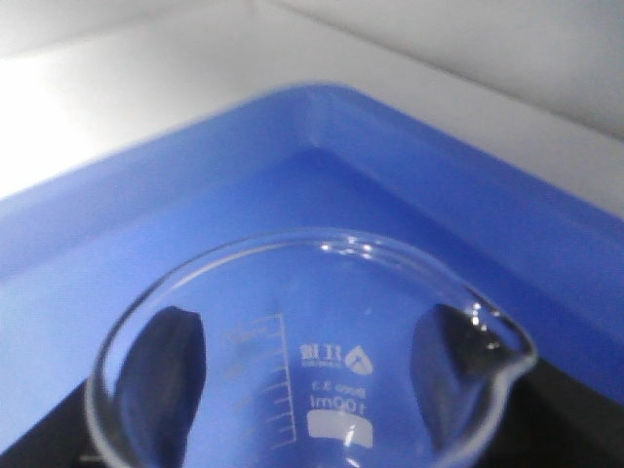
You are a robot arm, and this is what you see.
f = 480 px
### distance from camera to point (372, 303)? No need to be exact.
11 centimeters

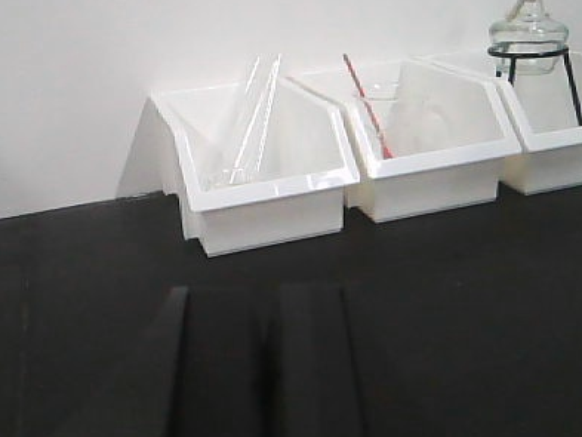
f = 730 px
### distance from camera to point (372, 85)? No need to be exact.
85 centimeters

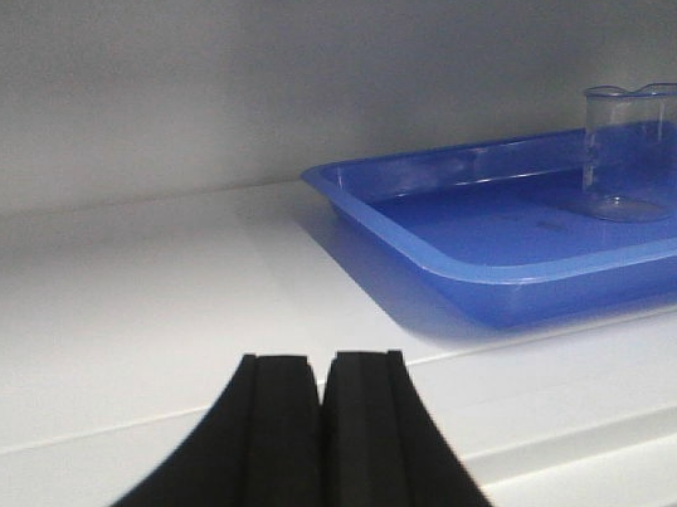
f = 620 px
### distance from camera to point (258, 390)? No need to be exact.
10 centimeters

